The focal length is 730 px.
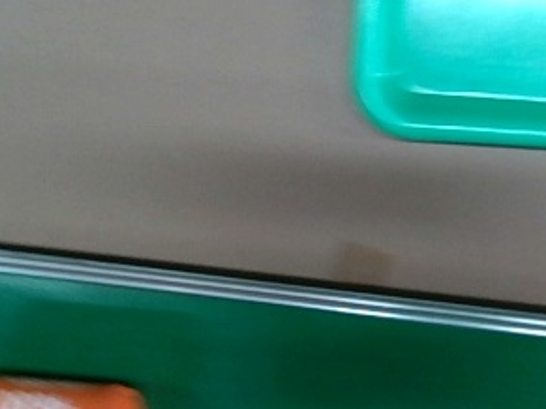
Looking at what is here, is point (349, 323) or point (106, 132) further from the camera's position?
point (106, 132)

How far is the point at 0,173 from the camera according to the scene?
428mm

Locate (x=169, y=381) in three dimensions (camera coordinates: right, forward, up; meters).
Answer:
(-0.048, 0.348, -0.084)

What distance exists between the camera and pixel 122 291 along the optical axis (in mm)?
345

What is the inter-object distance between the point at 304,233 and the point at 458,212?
0.082 meters

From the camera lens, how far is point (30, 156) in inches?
16.61

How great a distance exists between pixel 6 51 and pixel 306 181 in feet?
0.567

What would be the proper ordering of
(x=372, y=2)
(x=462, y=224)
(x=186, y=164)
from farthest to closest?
(x=186, y=164)
(x=462, y=224)
(x=372, y=2)

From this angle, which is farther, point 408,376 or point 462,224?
point 462,224

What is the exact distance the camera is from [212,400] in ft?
1.128

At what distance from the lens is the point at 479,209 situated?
36.4 cm

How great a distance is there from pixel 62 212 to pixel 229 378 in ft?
0.483

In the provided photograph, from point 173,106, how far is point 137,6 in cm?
5.2

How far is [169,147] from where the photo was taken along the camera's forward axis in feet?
1.315

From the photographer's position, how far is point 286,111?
0.381 metres

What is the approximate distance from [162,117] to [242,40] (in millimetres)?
60

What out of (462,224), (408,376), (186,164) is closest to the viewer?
(408,376)

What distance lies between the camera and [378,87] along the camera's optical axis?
13.65 inches

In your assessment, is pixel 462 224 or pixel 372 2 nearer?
pixel 372 2

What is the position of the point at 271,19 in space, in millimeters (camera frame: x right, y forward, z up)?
(0, 375, 92)

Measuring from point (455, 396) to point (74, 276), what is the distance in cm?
18.4

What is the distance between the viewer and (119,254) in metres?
0.420

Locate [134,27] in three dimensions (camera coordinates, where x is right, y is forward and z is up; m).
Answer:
(-0.069, 0.394, 0.090)
